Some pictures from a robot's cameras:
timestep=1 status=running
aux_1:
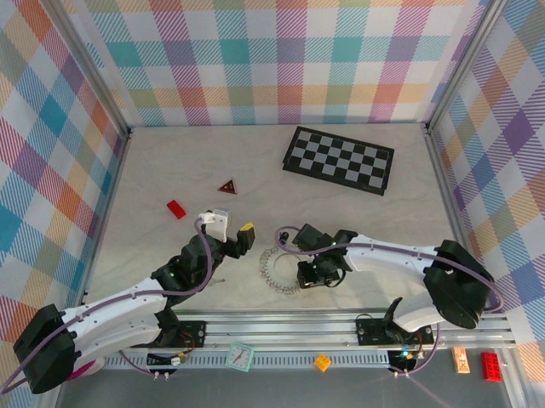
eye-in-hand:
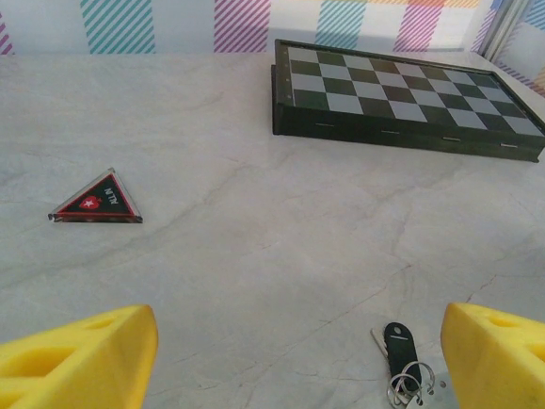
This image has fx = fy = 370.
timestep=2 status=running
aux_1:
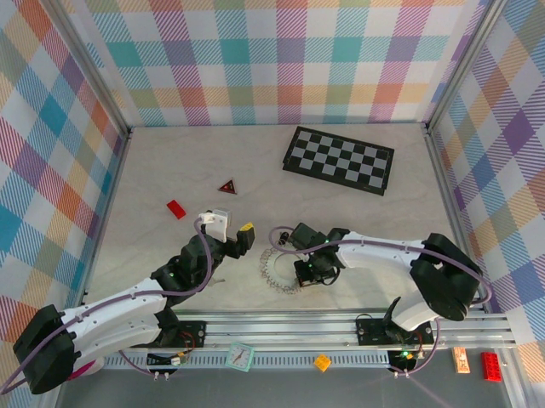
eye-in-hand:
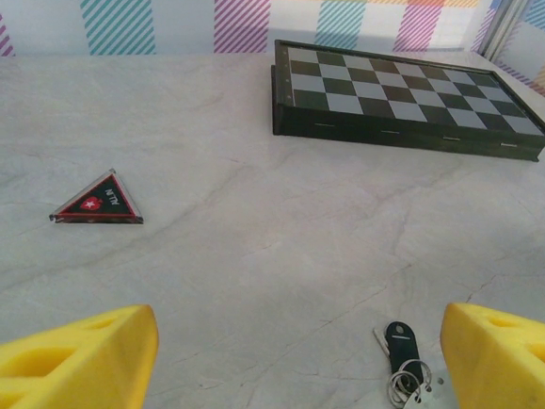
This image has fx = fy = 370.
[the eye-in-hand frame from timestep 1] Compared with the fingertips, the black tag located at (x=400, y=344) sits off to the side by 7.5 centimeters to the right.
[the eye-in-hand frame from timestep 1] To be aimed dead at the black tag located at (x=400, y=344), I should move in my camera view down.
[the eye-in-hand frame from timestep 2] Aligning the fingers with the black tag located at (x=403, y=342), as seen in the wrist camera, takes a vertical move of 14.5 centimeters down.
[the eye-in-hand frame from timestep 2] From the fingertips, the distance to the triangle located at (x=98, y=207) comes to 26.9 centimeters.
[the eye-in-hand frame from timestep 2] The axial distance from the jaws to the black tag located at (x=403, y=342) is 12.0 centimeters.
